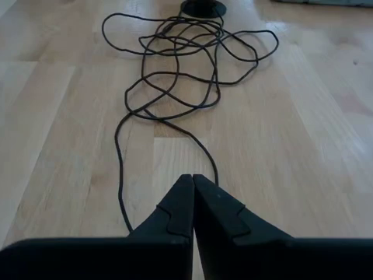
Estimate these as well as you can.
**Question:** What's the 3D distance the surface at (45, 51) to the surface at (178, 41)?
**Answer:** The distance is about 6.0 inches.

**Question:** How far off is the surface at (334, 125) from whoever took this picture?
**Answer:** 9.1 inches, roughly.

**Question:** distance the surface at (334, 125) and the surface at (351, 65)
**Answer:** Approximately 4.5 inches.

